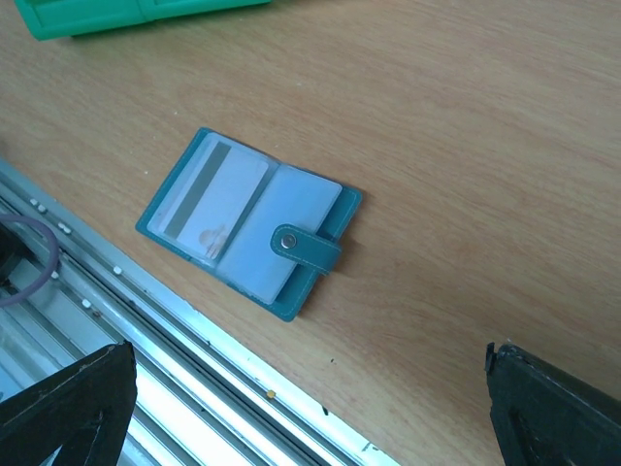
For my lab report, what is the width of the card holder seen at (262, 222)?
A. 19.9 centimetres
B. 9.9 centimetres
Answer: B.
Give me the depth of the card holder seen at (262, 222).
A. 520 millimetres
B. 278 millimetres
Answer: B.
